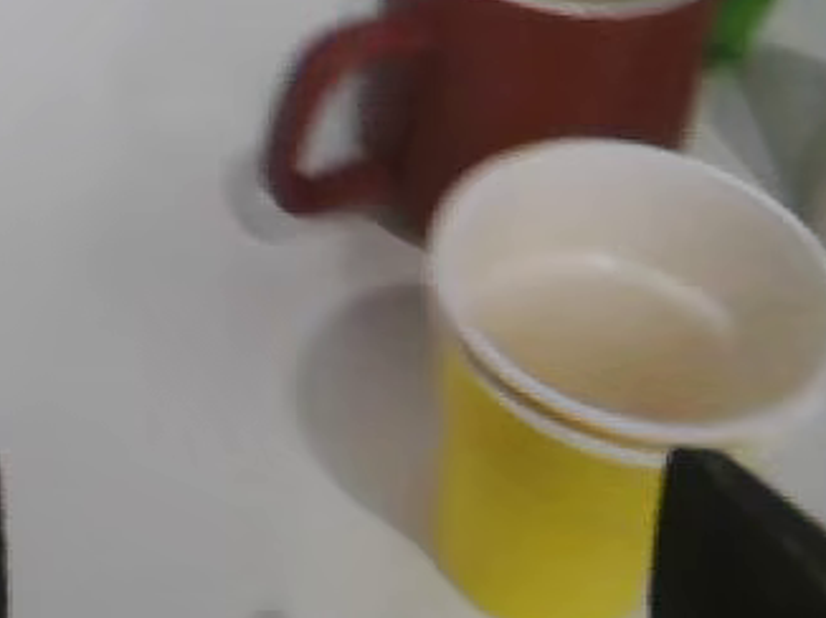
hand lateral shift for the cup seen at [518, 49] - 49 millimetres to the right.
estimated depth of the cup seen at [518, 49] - 293 millimetres.
